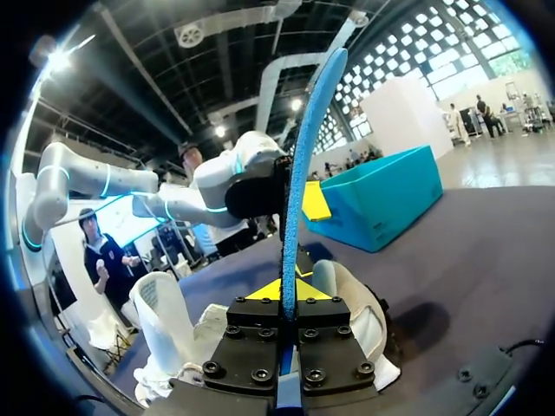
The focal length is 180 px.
What depth does the camera see the spot at pixel (361, 87) at?
5.15 metres
What depth does the camera see the spot at pixel (247, 330) at?
0.07 metres
What depth does the camera see the spot at pixel (176, 110) at?
4.30 metres
What depth does the camera see the spot at pixel (398, 95) at?
3.79 metres
What depth does the camera see the spot at pixel (173, 120) at?
4.63 metres
